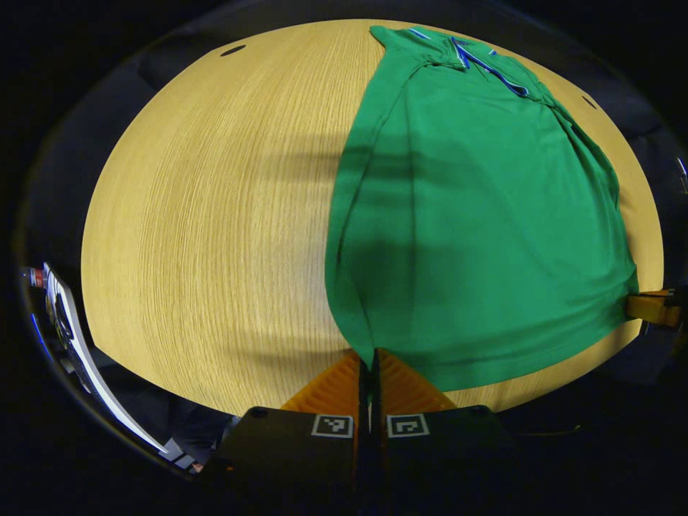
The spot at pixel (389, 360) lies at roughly 130 mm from the camera.
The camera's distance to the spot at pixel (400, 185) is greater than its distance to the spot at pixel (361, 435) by 102 mm.
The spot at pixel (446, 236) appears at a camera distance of 156 mm.
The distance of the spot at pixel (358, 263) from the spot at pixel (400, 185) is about 74 mm.
